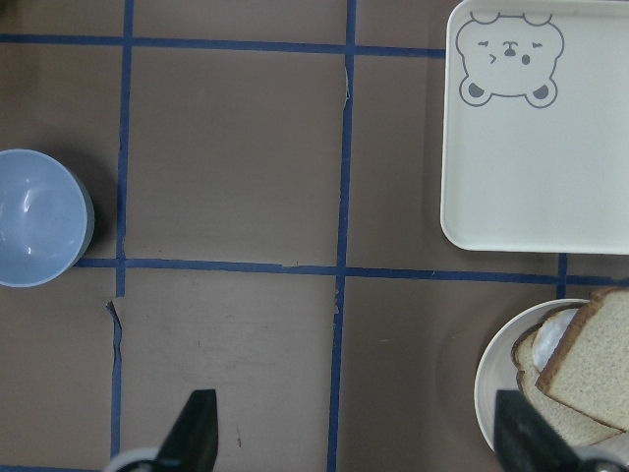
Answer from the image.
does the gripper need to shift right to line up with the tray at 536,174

Yes.

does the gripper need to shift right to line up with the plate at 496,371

Yes.

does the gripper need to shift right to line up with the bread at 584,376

Yes.

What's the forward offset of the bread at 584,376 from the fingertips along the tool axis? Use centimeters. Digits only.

28.3

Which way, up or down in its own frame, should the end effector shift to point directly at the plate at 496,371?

down

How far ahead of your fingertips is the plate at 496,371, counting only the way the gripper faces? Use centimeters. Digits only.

32.2

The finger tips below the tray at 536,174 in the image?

Yes.

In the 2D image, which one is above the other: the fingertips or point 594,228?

Point 594,228.

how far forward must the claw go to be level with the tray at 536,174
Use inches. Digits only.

13.5

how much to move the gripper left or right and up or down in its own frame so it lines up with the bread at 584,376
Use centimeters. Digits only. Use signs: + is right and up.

25.5, -11.2

